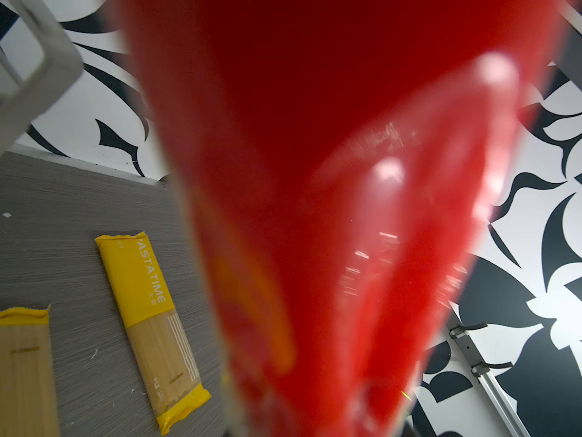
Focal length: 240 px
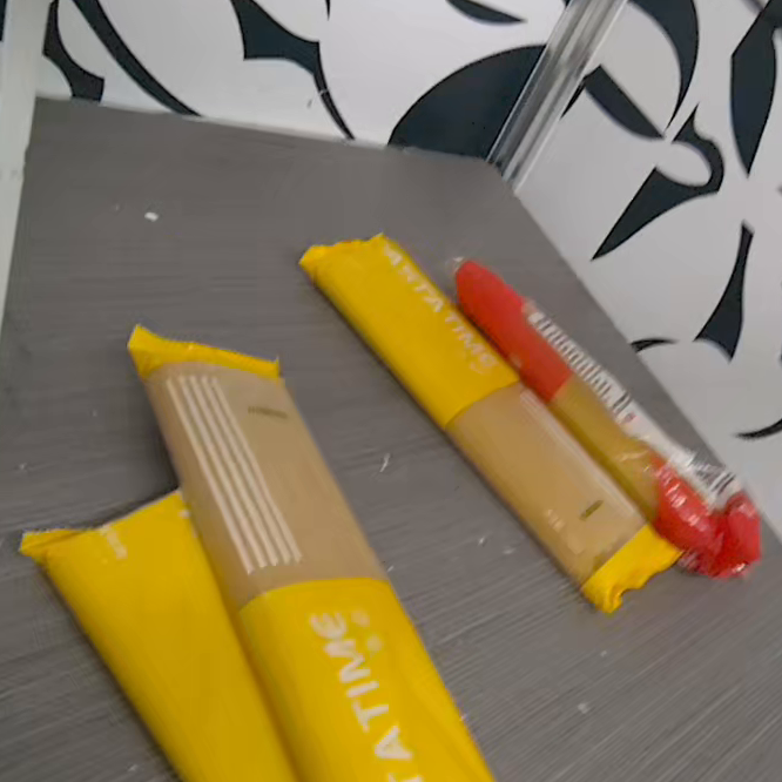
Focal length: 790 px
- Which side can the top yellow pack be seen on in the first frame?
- left
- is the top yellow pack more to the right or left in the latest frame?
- right
